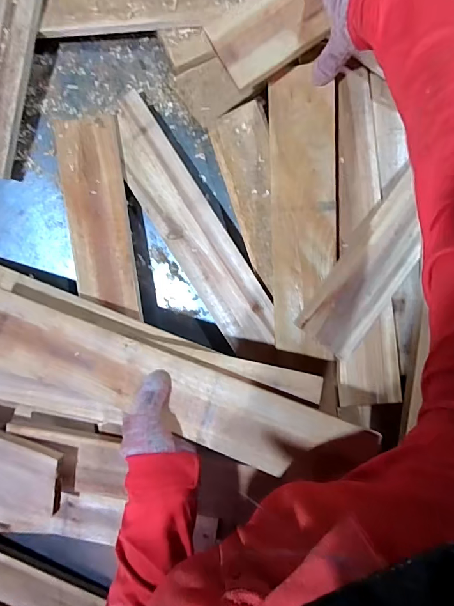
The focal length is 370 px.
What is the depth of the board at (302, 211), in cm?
45.1
